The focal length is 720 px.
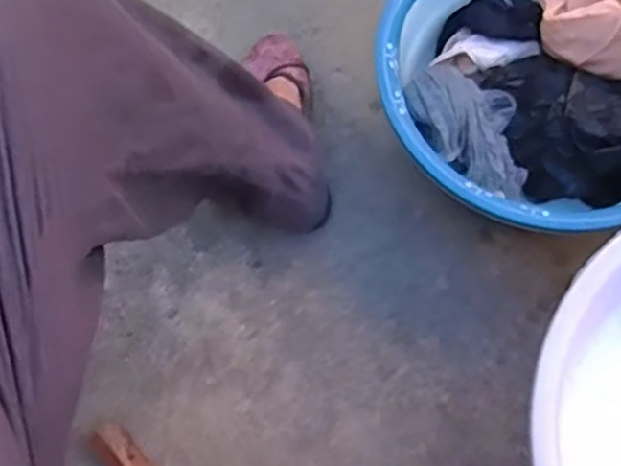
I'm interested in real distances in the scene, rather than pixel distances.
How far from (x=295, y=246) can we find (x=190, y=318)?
0.145 meters

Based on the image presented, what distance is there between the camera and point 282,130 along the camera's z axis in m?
0.732

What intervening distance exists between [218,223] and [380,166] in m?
0.208

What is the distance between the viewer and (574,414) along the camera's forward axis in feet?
2.308

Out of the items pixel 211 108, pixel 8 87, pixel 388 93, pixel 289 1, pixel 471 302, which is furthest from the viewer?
pixel 289 1

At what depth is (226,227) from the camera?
86.8 centimetres

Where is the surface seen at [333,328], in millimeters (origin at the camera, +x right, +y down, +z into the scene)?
(27, 107, 811)

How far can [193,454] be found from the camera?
789mm

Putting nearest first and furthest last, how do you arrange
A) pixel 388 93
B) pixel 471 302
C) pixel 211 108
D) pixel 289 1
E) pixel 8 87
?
pixel 8 87 < pixel 211 108 < pixel 388 93 < pixel 471 302 < pixel 289 1

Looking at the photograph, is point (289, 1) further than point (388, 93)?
Yes

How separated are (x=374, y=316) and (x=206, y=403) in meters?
0.207

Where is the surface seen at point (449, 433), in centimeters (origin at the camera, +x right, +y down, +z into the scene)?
(15.0, 21.6, 77.1)

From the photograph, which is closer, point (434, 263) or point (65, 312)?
point (65, 312)

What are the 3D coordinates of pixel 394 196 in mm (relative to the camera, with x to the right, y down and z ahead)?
(102, -45, 867)

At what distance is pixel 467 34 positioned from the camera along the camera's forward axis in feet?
2.769

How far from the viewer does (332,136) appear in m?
0.898

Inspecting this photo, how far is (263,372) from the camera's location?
2.639ft

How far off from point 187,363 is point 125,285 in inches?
4.73

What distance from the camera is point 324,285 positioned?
0.826 meters

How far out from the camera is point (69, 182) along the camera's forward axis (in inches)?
19.63

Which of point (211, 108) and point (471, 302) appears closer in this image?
point (211, 108)

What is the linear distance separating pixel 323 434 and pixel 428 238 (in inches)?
10.13

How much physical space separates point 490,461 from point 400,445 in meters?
0.096
